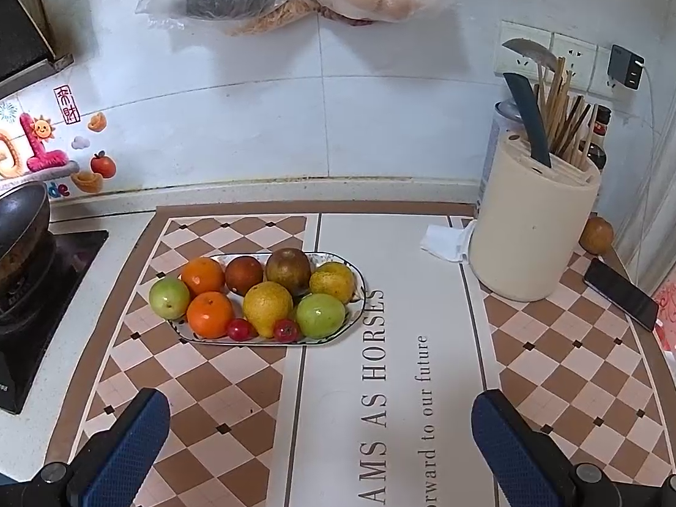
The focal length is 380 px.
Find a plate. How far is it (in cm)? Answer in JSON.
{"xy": [184, 326], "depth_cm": 48.2}
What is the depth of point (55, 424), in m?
0.406
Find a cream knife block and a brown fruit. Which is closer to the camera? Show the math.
Cream knife block: at (534, 213), depth ≈ 39.3 cm
Brown fruit: at (245, 271), depth ≈ 49.3 cm
Comparison: 39.3 < 49.3
Closer: cream knife block
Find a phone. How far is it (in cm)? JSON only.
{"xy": [609, 282], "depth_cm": 49.1}
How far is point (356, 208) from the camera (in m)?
0.652
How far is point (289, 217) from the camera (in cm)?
65.0
